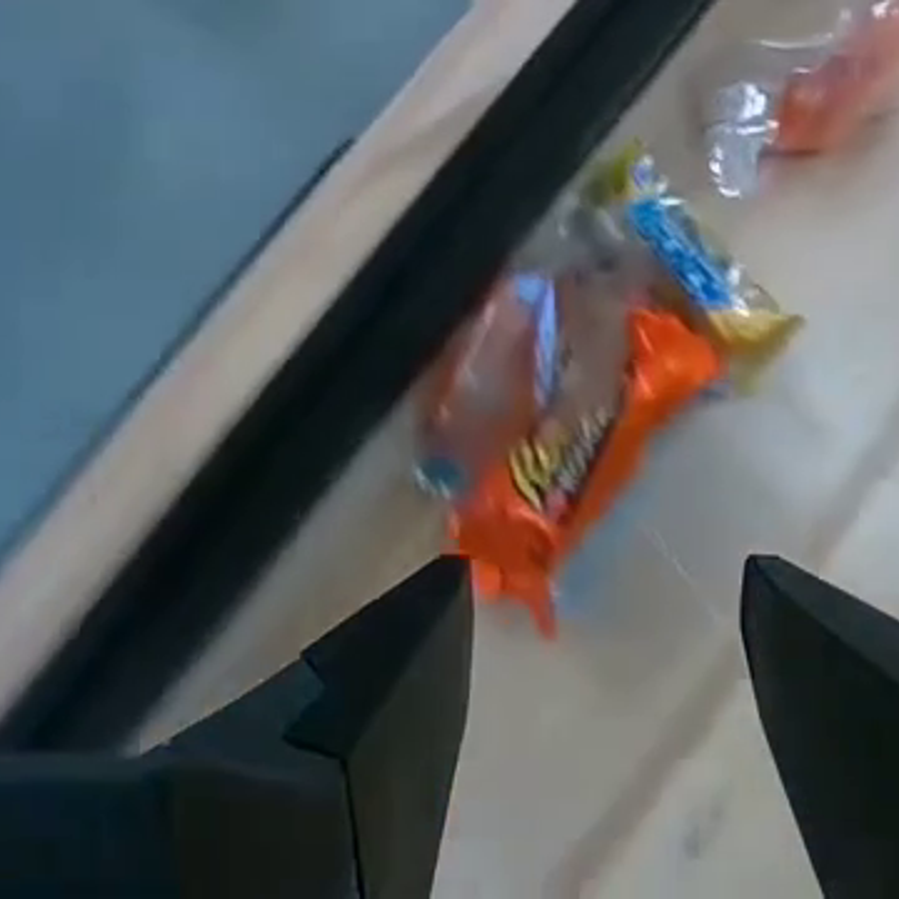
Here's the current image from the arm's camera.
If the hand keeps moving straight where it points, how far until the fingertips are level with the orange-wrapped candy at pixel <565, 438>? No need to be exact. Tell me briefly. -> 48 mm.
How far is the orange-wrapped candy at pixel <565, 438> displaced sideways from the gripper fingers? No need to be exact. Tell me briefly. -> 6 mm left, approximately.
